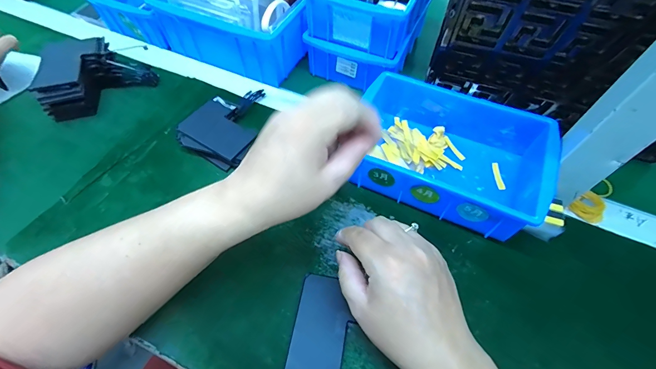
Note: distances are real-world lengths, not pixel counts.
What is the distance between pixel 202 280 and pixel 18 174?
10.34 inches

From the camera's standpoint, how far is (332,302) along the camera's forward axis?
0.966 ft

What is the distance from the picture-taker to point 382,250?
0.220 m

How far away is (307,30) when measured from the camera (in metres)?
0.427

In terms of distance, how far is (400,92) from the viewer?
39.3 cm

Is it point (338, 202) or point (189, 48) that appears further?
point (189, 48)

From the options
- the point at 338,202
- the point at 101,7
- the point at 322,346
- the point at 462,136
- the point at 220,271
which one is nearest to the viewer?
the point at 322,346

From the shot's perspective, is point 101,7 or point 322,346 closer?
point 322,346

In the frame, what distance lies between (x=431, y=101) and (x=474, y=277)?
0.684ft

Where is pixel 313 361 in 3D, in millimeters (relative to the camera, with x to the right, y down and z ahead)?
(-12, 149, 270)

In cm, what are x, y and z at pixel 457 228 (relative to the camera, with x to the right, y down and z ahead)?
(13.8, 4.7, 34.0)

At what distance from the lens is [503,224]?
0.990 ft

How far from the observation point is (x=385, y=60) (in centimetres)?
40.5

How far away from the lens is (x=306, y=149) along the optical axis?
0.203 metres

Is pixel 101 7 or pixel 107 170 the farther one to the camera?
pixel 101 7

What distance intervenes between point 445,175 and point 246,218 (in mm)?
248

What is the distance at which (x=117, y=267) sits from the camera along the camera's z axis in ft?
0.696

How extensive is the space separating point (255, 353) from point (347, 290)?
108 millimetres

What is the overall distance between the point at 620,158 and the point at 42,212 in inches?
22.21

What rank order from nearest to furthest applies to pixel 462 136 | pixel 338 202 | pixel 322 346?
pixel 322 346 → pixel 338 202 → pixel 462 136

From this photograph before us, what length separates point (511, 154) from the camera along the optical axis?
1.250 feet

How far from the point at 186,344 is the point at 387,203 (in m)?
0.237

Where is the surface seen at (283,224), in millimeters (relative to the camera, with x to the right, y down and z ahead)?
(-47, 43, 338)
